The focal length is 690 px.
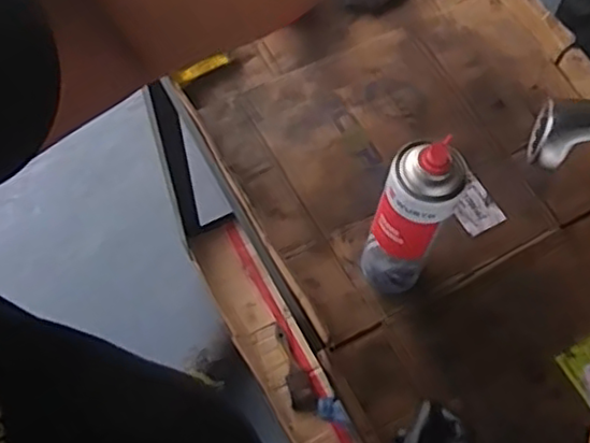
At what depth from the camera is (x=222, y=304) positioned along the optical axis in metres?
1.518

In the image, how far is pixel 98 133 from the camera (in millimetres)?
1830

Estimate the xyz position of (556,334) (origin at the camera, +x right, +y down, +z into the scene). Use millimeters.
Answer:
(280, 121, 731)

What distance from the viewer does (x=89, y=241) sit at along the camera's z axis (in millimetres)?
1721

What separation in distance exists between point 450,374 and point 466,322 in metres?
0.063

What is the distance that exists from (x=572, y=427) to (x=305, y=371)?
835 mm

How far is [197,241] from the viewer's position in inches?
61.63

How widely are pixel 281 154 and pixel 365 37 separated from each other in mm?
208

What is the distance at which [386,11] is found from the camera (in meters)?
0.910

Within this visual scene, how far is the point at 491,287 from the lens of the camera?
0.755 metres

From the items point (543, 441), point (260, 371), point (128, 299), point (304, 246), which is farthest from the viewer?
point (128, 299)

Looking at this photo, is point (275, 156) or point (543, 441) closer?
point (543, 441)

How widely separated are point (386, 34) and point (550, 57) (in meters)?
0.209

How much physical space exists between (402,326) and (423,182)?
211 millimetres

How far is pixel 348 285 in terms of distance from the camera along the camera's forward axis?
740mm

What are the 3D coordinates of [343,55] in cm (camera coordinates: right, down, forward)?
(6.2, -21.3, 88.0)

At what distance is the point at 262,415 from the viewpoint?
4.716 ft

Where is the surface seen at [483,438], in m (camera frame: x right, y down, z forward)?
(0.184, 0.212, 0.670)

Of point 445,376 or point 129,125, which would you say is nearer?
point 445,376

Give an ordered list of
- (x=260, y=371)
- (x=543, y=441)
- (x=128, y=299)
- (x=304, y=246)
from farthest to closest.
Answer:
(x=128, y=299), (x=260, y=371), (x=304, y=246), (x=543, y=441)

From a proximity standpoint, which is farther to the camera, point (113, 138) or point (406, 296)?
point (113, 138)

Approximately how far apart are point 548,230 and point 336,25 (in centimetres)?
37.6

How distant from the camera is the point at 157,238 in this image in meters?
1.731
